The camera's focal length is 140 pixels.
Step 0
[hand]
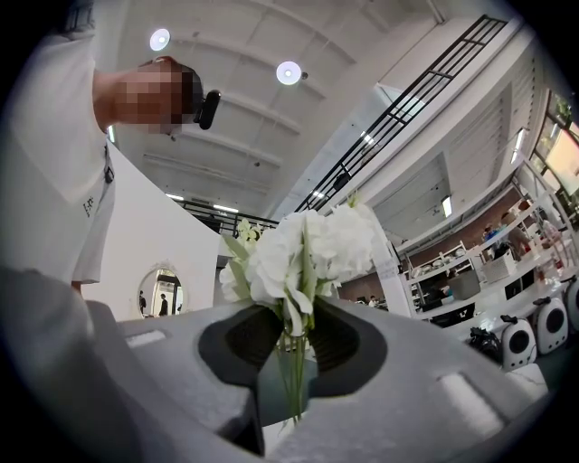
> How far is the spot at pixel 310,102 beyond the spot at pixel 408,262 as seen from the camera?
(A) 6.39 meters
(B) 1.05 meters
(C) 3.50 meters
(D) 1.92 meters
(D)
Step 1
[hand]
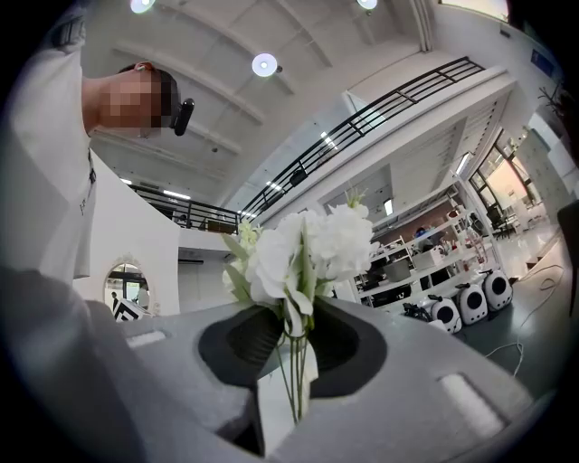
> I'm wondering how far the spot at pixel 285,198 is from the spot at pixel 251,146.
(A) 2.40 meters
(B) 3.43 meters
(B)
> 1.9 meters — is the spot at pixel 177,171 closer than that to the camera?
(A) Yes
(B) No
(B)
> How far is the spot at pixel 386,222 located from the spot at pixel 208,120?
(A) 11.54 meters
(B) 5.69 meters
(B)
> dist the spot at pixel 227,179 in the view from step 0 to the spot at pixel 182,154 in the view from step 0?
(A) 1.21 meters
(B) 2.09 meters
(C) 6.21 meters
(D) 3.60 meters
(B)
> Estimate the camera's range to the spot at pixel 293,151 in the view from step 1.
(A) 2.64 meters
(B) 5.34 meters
(B)
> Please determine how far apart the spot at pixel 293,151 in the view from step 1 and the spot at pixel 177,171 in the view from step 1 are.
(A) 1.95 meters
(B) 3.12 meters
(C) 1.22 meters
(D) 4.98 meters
(D)
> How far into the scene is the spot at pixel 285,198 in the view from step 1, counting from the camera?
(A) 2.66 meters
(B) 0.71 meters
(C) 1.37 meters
(A)
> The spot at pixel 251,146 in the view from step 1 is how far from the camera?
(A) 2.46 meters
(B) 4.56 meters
(B)
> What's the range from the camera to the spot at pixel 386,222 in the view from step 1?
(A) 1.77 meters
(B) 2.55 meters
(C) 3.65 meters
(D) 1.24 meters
(A)
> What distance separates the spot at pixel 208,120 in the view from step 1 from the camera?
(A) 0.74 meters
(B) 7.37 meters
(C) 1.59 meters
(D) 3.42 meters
(D)
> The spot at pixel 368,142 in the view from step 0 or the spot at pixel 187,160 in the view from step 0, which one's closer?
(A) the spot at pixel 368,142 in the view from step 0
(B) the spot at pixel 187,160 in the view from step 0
(A)
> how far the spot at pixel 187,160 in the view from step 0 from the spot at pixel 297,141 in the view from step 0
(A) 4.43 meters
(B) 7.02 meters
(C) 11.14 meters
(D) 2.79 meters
(A)
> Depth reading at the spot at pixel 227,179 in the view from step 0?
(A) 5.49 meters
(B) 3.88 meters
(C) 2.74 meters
(A)
